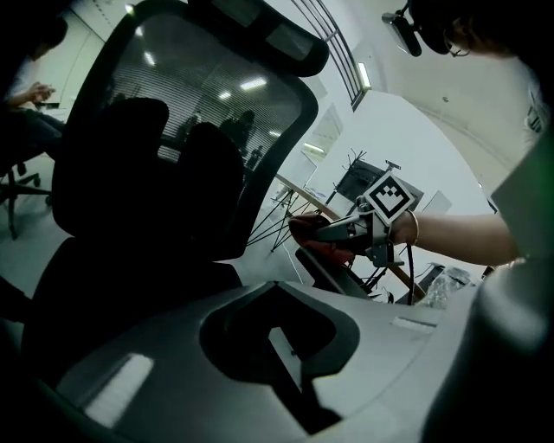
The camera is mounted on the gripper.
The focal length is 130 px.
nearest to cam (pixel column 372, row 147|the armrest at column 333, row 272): armrest at column 333, row 272
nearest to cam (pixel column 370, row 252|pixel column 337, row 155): pixel column 370, row 252
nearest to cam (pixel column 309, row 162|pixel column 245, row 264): pixel column 245, row 264
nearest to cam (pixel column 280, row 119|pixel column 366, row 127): pixel column 280, row 119
